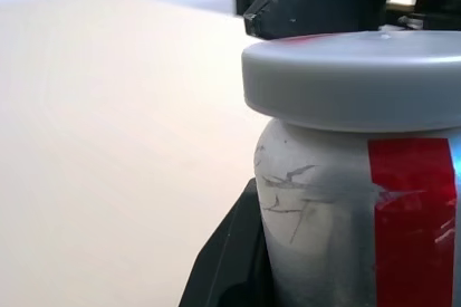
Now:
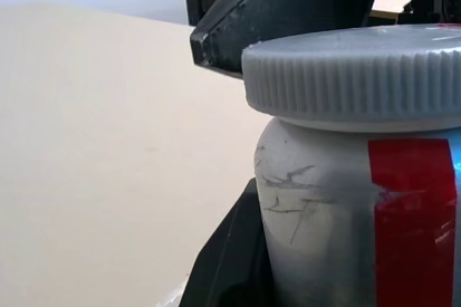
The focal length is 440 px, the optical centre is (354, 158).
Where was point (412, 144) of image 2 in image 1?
moved
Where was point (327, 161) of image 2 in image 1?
moved
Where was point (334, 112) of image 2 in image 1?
on the gripper
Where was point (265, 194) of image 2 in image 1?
on the gripper
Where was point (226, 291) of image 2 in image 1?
on the gripper
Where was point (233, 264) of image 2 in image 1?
on the gripper
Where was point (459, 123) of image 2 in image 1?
on the gripper
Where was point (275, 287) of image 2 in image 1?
on the gripper
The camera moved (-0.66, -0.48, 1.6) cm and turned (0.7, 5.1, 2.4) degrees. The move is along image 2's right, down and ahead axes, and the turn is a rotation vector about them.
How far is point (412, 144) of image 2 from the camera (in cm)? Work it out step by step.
In image 1: it moved, so can't triangulate
Depth by eye ≈ 7.2 cm
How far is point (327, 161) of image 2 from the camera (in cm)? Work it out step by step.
In image 1: it moved, so can't triangulate
Depth by eye ≈ 7.3 cm
